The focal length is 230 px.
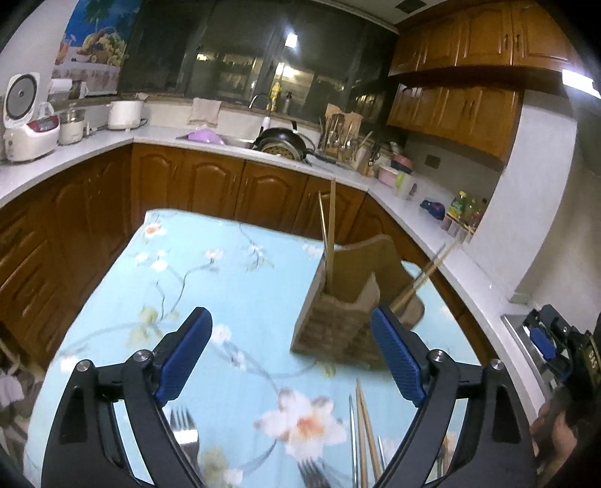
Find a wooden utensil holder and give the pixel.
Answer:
[346,304]

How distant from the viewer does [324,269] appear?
0.26 m

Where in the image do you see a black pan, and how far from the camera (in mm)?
(284,133), 1225 mm

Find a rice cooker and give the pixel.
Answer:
[27,127]

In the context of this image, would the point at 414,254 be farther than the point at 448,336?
Yes

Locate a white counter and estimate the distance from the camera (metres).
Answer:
(157,138), 1.053 metres

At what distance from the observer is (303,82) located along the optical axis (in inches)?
58.66

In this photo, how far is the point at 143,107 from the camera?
4.338ft

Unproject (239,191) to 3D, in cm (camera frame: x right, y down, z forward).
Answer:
(-27.7, -30.5, 124.1)

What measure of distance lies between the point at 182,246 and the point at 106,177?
917 millimetres

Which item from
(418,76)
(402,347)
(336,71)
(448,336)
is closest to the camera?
(402,347)

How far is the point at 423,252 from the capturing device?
0.74m

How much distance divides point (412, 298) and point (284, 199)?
1.08 meters

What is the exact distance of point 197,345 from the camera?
0.09 m

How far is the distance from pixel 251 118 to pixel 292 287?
4.884ft

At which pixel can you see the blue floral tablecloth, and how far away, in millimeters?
(233, 285), 391 millimeters

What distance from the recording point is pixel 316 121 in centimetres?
162.9

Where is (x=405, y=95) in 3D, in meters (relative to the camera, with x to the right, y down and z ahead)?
(0.893, -1.163, 1.339)

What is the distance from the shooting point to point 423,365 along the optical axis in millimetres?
64

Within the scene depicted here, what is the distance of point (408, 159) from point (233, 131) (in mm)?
1321

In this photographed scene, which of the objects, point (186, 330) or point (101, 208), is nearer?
point (186, 330)

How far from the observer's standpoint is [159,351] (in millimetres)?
70
